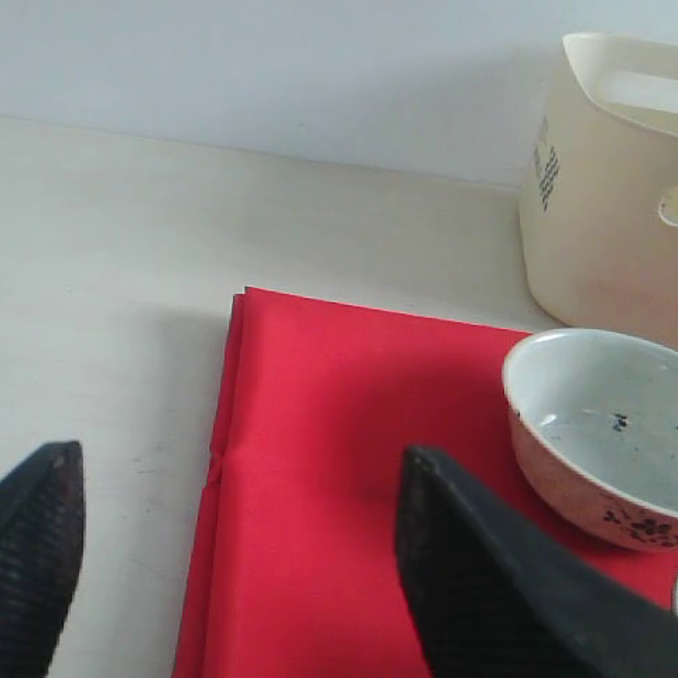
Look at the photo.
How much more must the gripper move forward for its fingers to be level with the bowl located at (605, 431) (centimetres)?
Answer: 21.8 cm
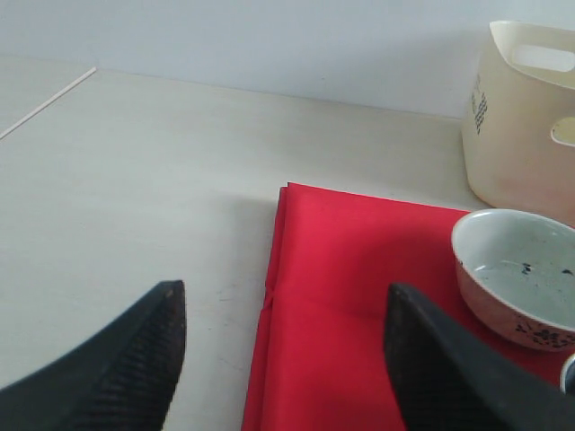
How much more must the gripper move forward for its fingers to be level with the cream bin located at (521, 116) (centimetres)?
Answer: 30.3 cm
